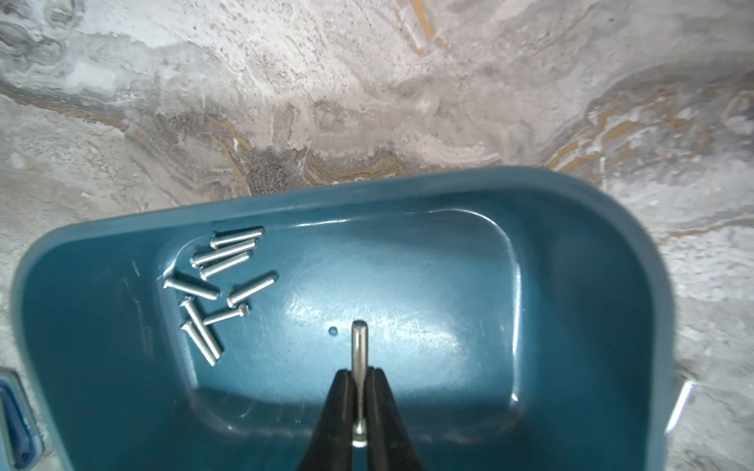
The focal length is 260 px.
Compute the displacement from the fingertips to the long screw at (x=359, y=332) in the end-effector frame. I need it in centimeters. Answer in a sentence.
In the tool frame, the long screw at (x=359, y=332) is offset from the fingertips by 0.2 centimeters to the left, 1.8 centimeters up and 0.5 centimeters forward.
